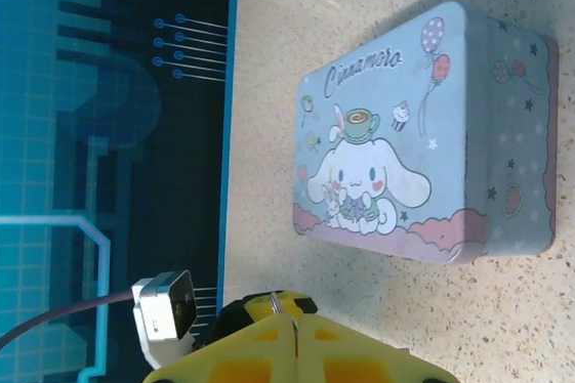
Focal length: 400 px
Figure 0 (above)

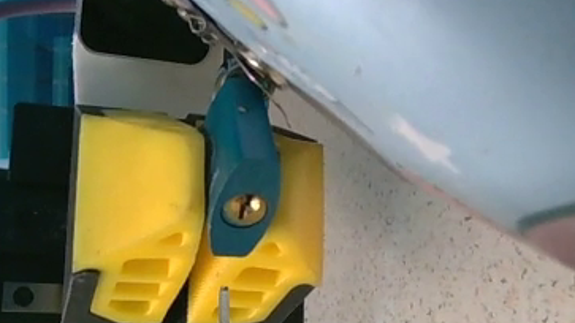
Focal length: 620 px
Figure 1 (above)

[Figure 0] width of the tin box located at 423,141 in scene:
127 mm
